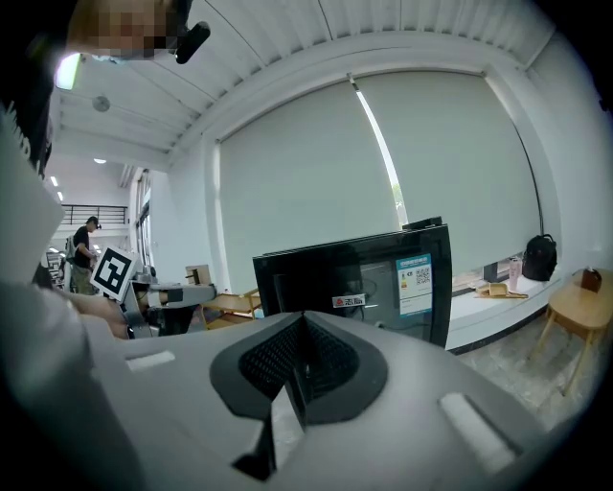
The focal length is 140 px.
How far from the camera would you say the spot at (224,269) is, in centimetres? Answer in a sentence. In this image, the depth of the spot at (224,269) is roughly 136.0 cm.
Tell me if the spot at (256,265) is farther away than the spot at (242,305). nope
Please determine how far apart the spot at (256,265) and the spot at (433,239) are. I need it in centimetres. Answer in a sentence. The actual distance between the spot at (256,265) and the spot at (433,239) is close to 32.2 cm.
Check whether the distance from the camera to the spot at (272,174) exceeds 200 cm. nope
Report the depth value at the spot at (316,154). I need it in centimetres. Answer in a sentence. The spot at (316,154) appears at a camera distance of 104.3 cm.
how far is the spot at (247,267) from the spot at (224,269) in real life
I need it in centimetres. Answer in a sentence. The distance from the spot at (224,269) to the spot at (247,267) is 28.1 cm.
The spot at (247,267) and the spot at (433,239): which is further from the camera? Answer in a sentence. Of the spot at (247,267) and the spot at (433,239), the one with the larger depth is the spot at (247,267).
